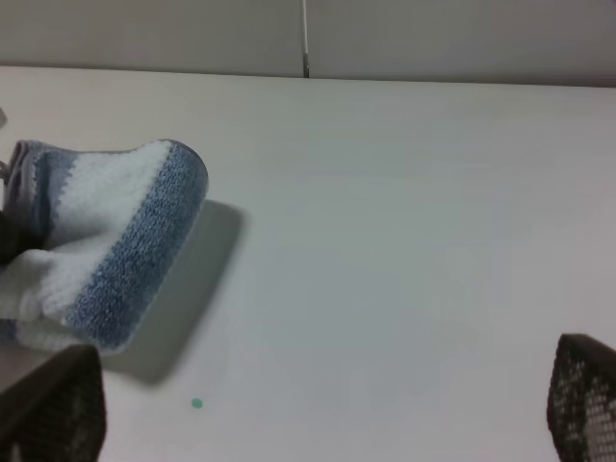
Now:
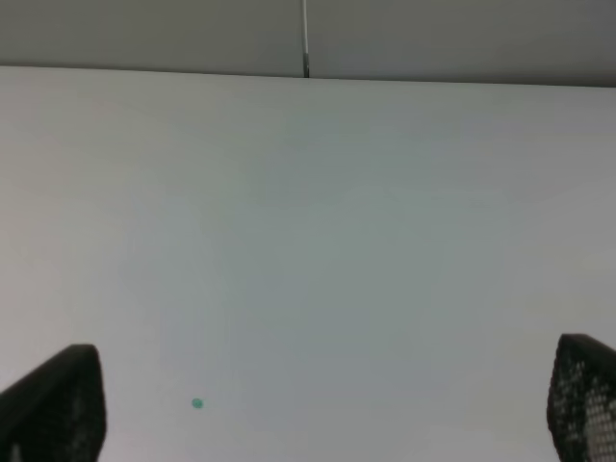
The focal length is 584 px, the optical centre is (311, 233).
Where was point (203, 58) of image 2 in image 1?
[203, 58]
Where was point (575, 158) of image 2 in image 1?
[575, 157]
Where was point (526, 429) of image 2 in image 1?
[526, 429]
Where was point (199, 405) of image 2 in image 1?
[199, 405]
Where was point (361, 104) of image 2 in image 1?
[361, 104]
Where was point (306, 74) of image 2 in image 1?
[306, 74]
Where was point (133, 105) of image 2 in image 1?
[133, 105]
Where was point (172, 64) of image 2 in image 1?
[172, 65]
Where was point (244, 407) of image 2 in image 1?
[244, 407]
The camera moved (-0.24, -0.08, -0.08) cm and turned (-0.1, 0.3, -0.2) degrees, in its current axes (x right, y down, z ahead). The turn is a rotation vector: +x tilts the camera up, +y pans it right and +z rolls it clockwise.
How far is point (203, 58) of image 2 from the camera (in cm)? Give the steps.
Same point in image 1: (203, 58)
Lens distortion: small
With the camera's turn undone = (203, 58) rotated by (0.1, -0.3, 0.2) degrees = (200, 56)
Disparity in x = 200 - 203 = -3 px, too small to triangulate
Depth ≈ 68.0 cm
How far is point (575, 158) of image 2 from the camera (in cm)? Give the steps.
Same point in image 1: (575, 157)
Lens distortion: small
With the camera's turn undone = (575, 157) rotated by (0.1, -0.3, 0.2) degrees = (572, 157)
Disparity in x = 572 - 575 = -3 px, too small to triangulate
Depth ≈ 56.5 cm
